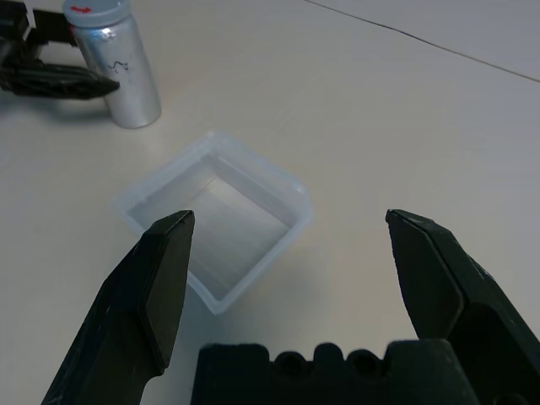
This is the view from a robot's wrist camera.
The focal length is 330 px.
Q1. How much larger is the depth of the spot at pixel (177,267) than that of the spot at pixel (138,353)?
A1. about 0.9 in

Q2. How much larger is the depth of the spot at pixel (215,135) than that of the spot at pixel (253,353)?
A2. about 11.1 in

Q3. How much larger is the depth of the spot at pixel (95,83) than that of the spot at pixel (361,332)?
A3. about 3.4 in

Q4. I'd like the distance from the camera to the spot at pixel (277,367).
A4. about 2.4 in

Q5. Could you work out the distance between the spot at pixel (253,353) and the spot at pixel (177,267)?
A5. about 2.0 in

